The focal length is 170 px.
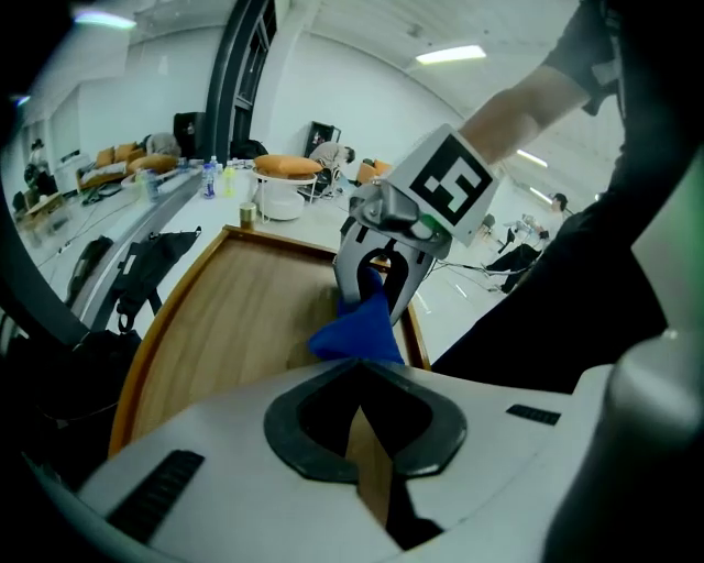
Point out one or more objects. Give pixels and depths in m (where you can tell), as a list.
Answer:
- black bag (144, 264)
- cloth (358, 329): 0.136 m

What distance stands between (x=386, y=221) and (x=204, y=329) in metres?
0.195

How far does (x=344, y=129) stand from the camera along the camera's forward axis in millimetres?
2401

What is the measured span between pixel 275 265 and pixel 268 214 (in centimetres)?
151.1

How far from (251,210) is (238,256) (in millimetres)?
71

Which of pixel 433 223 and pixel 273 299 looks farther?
pixel 273 299

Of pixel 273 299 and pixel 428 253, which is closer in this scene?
pixel 428 253

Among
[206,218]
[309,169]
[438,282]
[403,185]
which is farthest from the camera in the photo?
[438,282]

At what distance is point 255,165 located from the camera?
1.188 meters

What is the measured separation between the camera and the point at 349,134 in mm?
2493

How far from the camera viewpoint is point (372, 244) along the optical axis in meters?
0.149

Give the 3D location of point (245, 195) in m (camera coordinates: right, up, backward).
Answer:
(-0.889, 0.674, -1.115)

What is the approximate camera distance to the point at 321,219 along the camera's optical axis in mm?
1805

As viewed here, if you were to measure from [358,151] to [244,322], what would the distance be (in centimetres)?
365.9

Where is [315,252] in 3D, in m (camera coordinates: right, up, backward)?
(-0.063, 0.040, -0.250)

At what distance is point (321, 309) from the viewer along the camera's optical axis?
19.7 centimetres

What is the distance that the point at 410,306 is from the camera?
9.19 inches

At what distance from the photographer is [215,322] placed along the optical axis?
133 mm
